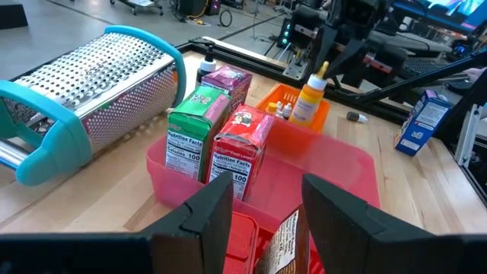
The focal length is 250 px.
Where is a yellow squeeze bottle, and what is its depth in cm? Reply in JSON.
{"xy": [312, 93], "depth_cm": 38.0}
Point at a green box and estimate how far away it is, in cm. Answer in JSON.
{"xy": [198, 116], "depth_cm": 21.9}
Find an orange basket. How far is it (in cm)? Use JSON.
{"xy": [283, 93], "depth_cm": 51.2}
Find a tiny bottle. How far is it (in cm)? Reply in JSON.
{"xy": [205, 64], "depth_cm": 41.5}
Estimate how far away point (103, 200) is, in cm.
27.2
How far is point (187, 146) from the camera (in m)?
0.227
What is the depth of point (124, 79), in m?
0.310
